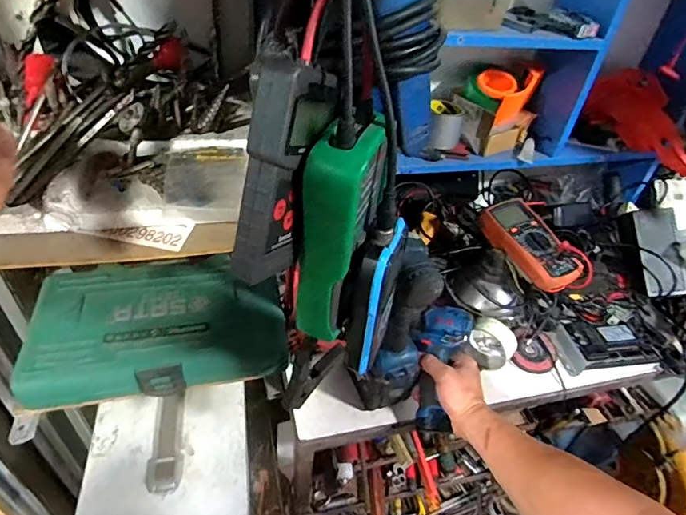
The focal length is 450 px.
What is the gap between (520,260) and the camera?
2.544 ft

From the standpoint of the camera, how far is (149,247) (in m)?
0.372

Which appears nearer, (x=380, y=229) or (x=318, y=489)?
(x=380, y=229)

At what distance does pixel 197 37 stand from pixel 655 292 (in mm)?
902

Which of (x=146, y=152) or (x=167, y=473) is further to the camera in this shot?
(x=167, y=473)

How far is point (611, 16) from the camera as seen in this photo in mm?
737

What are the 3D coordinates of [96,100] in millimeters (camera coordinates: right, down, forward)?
(-225, -143, 415)

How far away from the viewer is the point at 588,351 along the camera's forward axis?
0.784m

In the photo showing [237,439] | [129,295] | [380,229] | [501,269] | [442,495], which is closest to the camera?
[380,229]

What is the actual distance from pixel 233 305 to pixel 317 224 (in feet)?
0.887

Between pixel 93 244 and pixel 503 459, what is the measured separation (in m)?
0.499

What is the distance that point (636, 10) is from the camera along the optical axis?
901mm

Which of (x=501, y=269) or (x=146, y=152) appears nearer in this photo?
(x=146, y=152)

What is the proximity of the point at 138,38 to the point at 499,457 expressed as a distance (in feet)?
2.055

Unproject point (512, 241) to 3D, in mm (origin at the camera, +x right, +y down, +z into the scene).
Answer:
(290, -28, 779)

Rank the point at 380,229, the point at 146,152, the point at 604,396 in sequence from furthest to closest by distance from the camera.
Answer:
the point at 604,396, the point at 146,152, the point at 380,229

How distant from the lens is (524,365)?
2.561 feet

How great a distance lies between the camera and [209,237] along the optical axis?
0.390m

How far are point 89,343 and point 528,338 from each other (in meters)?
0.681

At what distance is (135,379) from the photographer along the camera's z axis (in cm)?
49.6

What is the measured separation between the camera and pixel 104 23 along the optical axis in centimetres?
48.1

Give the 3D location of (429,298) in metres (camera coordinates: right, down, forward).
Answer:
(0.099, 0.047, 0.519)

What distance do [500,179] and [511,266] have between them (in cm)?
36.0
